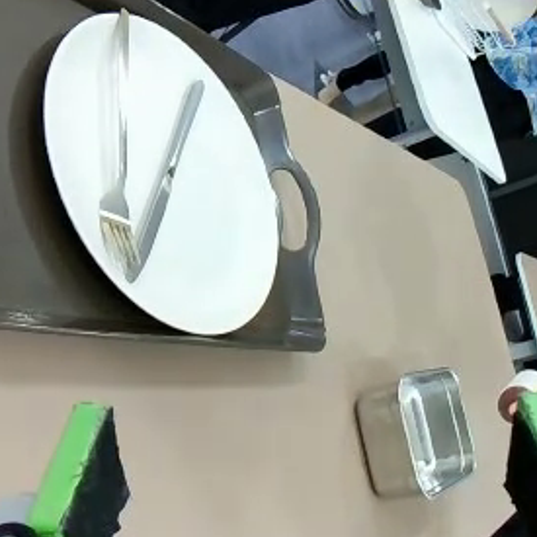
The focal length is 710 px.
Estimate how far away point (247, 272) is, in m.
0.56
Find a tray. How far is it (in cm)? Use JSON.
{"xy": [8, 266], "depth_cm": 38.5}
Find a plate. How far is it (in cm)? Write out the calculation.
Position in the image: (209, 272)
Endpoints: (89, 18), (231, 331)
Apparent span = √((231 − 89)² + (331 − 18)²) = 344 px
Physical span ≈ 25.1 cm
Depth = focal length × physical span ÷ apparent span = 710 × 25.1 ÷ 344 = 51.8 cm
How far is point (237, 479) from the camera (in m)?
0.50
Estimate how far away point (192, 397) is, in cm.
48.9
